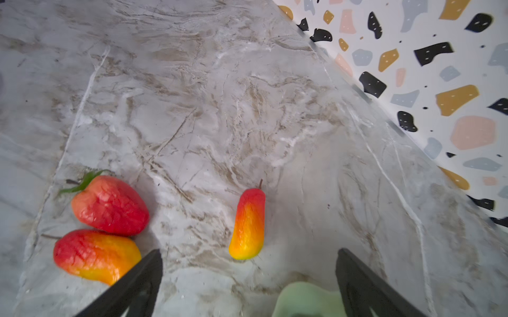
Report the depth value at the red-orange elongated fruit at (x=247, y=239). Roughly 20.4 cm.
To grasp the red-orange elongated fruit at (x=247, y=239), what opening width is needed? roughly 3.5 cm
